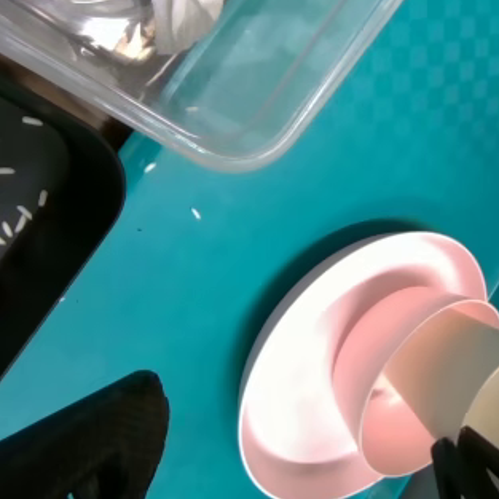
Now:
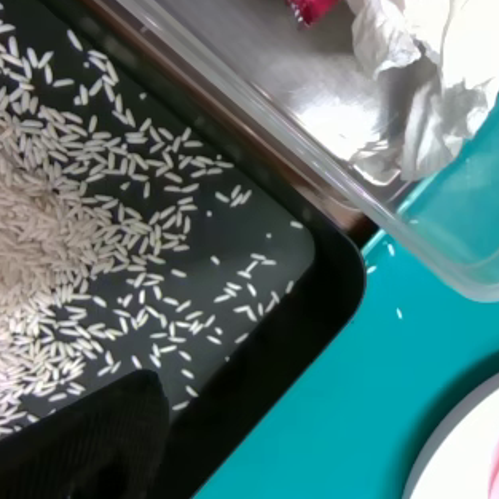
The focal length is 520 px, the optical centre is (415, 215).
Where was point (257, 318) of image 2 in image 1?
[5, 240]
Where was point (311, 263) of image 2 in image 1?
[66, 167]
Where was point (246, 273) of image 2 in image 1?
out of view
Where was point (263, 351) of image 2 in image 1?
[21, 276]
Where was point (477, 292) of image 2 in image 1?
[231, 164]
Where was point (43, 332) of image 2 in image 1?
out of view
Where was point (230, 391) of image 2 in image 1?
out of view
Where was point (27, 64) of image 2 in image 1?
out of view
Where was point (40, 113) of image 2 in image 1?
out of view
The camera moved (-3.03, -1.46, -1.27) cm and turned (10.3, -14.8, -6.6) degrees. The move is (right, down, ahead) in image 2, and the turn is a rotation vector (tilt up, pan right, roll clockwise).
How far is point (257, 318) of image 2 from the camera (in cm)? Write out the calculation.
In image 1: (5, 240)
Lens distortion: too large to triangulate
Estimated depth ~ 23.2 cm
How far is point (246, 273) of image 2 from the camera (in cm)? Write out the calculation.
In image 1: out of view, so can't triangulate
Estimated depth ~ 22.5 cm
